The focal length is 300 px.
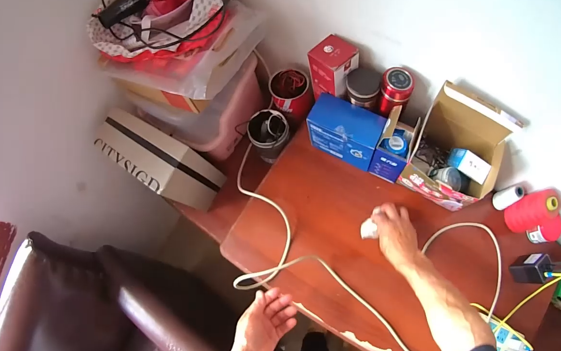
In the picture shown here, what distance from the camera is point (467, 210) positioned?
0.637 m

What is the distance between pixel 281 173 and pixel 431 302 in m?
0.475

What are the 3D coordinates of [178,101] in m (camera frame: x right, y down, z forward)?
(-0.228, -0.167, 0.627)

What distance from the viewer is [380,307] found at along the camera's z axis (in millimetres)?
591

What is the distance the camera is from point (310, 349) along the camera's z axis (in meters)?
0.957

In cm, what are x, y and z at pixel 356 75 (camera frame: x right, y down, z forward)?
(15.6, -20.6, 57.4)

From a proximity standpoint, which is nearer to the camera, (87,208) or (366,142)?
(366,142)

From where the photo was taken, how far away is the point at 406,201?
0.675m

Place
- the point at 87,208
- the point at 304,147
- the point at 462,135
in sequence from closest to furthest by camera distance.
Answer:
1. the point at 462,135
2. the point at 304,147
3. the point at 87,208

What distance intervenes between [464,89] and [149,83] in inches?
23.68

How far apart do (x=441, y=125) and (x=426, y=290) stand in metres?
0.373

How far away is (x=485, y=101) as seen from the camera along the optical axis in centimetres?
41.2

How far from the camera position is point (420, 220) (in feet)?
2.130

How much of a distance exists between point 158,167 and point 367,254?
0.514 m

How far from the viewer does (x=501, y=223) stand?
1.954 feet

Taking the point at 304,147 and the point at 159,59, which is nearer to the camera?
the point at 159,59

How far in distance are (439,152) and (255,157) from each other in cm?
50.8

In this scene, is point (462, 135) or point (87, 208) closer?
point (462, 135)

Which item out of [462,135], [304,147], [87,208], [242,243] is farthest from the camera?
[87,208]

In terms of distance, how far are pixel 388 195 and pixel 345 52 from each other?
1.147 ft

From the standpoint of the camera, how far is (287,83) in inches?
29.17

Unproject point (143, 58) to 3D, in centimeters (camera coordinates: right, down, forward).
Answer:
(-30.1, -25.9, 56.7)

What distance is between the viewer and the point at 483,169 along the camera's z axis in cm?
50.3
